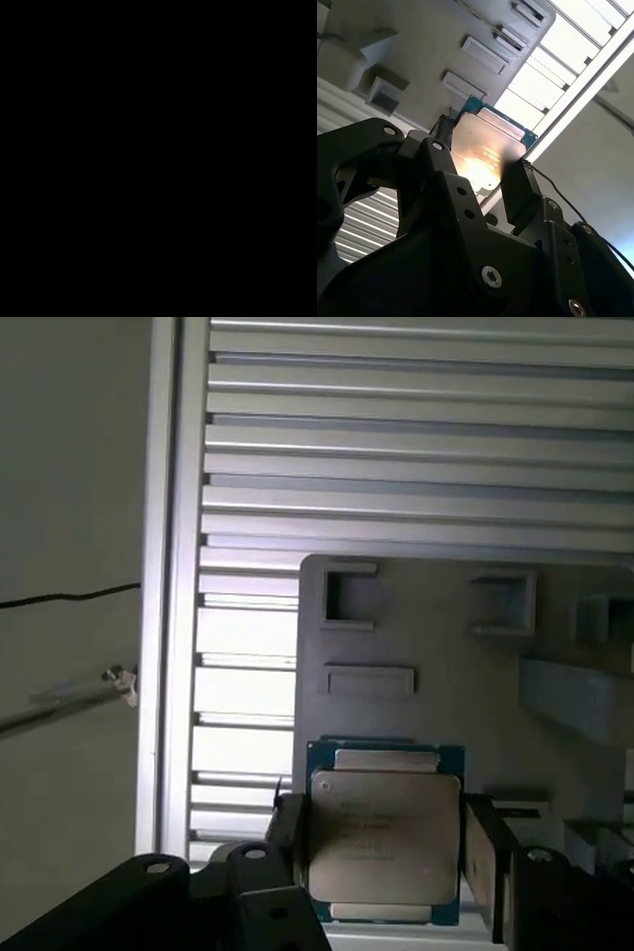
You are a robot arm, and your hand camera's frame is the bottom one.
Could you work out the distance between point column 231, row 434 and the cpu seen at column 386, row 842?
about 29.6 cm
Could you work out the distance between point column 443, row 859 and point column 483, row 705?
about 21.4 cm
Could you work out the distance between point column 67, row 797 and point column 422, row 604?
about 113.6 cm
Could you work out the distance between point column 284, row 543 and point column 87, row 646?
about 98.3 cm
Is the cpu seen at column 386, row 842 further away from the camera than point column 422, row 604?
no
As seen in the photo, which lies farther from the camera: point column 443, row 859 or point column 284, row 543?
point column 284, row 543
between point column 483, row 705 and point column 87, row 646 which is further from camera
point column 87, row 646
